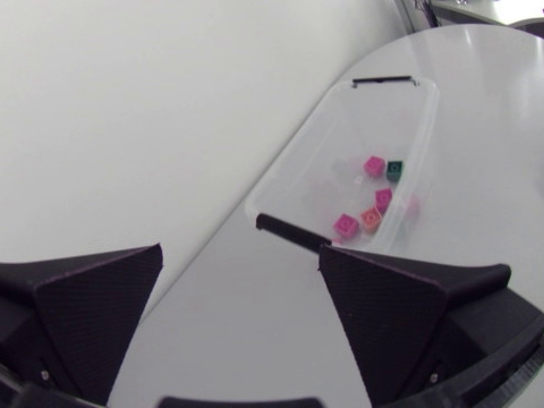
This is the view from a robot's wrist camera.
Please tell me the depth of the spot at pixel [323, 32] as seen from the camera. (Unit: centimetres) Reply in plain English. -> Roughly 71.8 centimetres from the viewpoint.
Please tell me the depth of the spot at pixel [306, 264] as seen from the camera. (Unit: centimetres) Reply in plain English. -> Roughly 43.5 centimetres from the viewpoint.
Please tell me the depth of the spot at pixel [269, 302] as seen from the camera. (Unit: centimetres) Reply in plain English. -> Roughly 42.2 centimetres from the viewpoint.
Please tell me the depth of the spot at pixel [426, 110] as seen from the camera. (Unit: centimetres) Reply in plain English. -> Roughly 25.8 centimetres from the viewpoint.
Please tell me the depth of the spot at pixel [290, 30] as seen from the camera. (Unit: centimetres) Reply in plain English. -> Roughly 63.1 centimetres from the viewpoint.
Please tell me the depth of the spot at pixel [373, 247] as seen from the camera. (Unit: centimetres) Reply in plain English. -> Roughly 20.5 centimetres from the viewpoint.
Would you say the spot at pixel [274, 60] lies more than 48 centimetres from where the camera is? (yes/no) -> yes
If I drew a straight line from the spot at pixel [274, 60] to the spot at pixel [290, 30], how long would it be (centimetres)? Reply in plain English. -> Looks like 13.1 centimetres.
